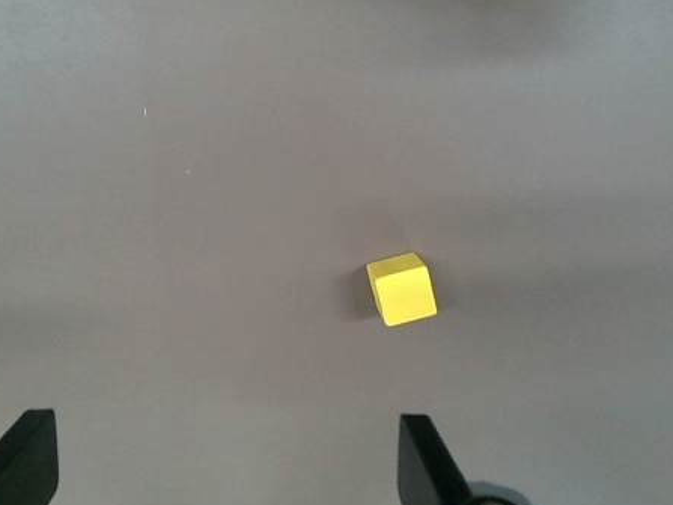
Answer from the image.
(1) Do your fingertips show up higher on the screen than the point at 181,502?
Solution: Yes.
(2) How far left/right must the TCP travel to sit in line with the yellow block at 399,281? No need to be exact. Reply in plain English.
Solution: Around 13 cm to the right.
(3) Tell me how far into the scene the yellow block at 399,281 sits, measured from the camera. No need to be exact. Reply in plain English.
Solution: The yellow block at 399,281 sits about 52 cm away.
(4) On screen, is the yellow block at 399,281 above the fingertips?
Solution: Yes.
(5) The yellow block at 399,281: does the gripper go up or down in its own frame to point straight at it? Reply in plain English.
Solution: The gripper should go down.
